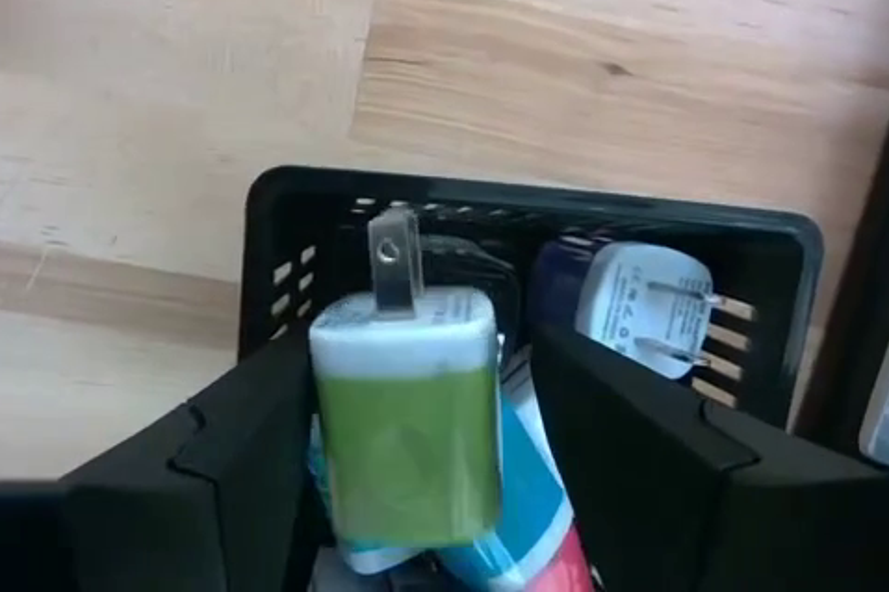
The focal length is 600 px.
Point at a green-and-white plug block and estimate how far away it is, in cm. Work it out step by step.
Position in the image: (403, 411)
Opposite edges: (317, 390), (498, 371)
Apparent span = √((498 − 317)² + (390 − 371)²) = 182 px
Physical span ≈ 2.7 cm
Depth = focal length × physical span / apparent span = 600 × 2.7 / 182 = 8.9 cm
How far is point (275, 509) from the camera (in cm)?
8.0
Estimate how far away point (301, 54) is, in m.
0.159
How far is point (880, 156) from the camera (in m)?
0.171
